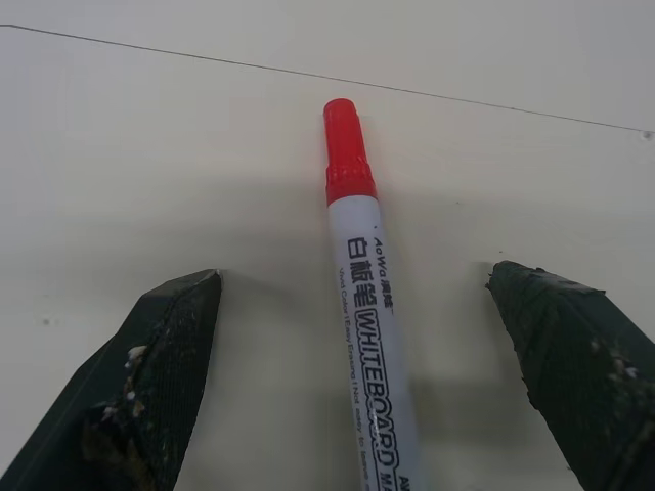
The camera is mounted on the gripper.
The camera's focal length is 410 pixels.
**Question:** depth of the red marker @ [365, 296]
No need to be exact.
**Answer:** approximately 4 inches

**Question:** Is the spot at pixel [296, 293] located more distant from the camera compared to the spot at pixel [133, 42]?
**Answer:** no

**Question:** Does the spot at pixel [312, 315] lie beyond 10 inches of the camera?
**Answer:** no

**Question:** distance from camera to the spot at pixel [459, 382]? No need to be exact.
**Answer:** approximately 4 inches

